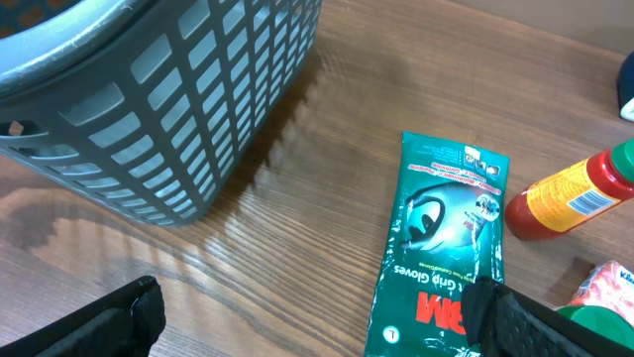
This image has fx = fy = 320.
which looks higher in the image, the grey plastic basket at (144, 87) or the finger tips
the grey plastic basket at (144, 87)
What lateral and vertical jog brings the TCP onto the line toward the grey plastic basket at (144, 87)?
left: 8.8 cm; up: 4.2 cm
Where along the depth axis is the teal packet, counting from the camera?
35.5 cm
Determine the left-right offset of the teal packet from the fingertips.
right: 13.9 cm
